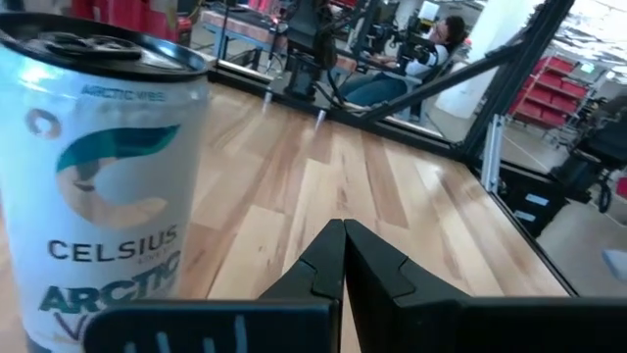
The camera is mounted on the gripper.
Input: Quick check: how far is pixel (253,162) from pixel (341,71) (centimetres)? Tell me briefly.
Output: Straight-line distance, pixel (253,162) to pixel (341,71): 145.2 centimeters.
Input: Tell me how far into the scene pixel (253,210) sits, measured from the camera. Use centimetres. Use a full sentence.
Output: The range from the camera to pixel (253,210) is 30.5 centimeters.
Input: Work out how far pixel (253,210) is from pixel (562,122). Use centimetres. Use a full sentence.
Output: Measured in 3D, the distance from pixel (253,210) to pixel (562,122) is 526.5 centimeters.
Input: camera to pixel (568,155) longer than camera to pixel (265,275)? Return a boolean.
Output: True
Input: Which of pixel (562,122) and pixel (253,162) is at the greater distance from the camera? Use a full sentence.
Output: In this photo, of pixel (562,122) and pixel (253,162), the more distant one is pixel (562,122).
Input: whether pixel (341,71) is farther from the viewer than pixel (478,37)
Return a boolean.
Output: False
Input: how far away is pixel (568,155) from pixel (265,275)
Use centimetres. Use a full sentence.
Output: The direct distance between pixel (265,275) and pixel (568,155) works out to 73.5 centimeters.
